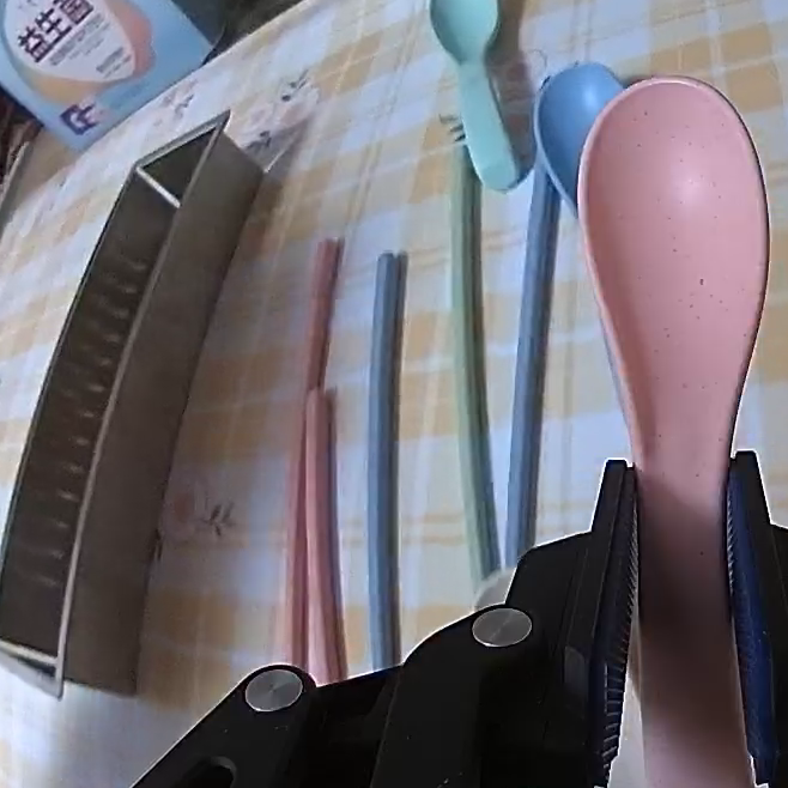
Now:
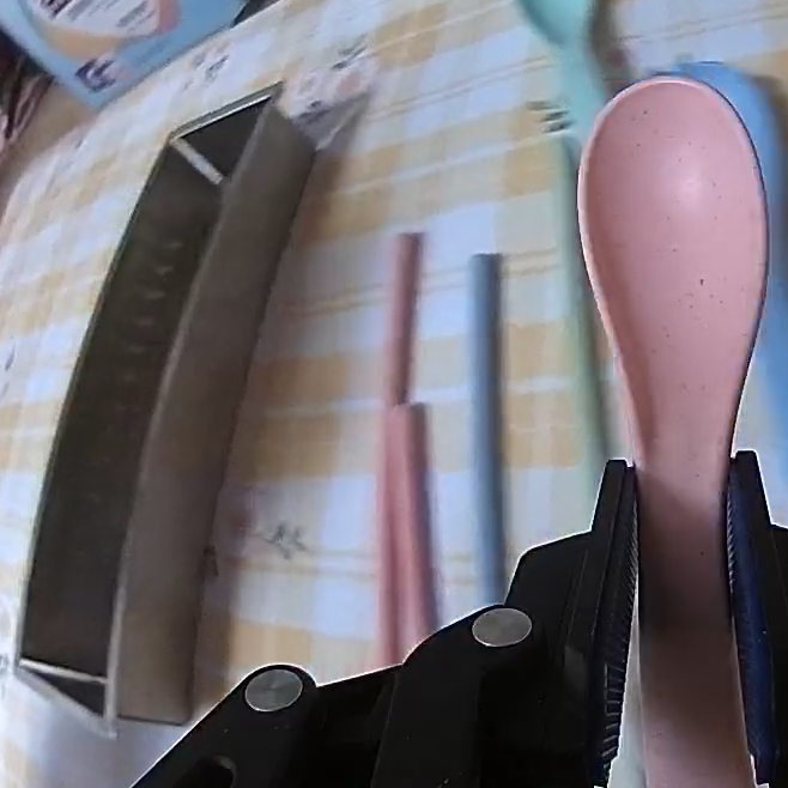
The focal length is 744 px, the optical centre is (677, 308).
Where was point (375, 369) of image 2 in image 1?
[298, 362]
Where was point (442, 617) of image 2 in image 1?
[338, 578]
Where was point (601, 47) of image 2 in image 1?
[503, 63]
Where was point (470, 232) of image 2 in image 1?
[382, 235]
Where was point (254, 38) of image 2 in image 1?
[217, 77]
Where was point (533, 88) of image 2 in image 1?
[443, 104]
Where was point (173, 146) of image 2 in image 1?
[137, 176]
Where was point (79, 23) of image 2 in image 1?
[61, 68]
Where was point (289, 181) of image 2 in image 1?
[233, 201]
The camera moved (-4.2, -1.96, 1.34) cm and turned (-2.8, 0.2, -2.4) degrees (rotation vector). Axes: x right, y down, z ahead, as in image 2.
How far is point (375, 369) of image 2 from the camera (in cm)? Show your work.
Match in image 1: (298, 362)
Lens distortion: too large to triangulate
Depth: about 25.0 cm
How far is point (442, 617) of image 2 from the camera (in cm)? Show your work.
Match in image 1: (338, 578)
Lens distortion: too large to triangulate
Depth: about 19.8 cm
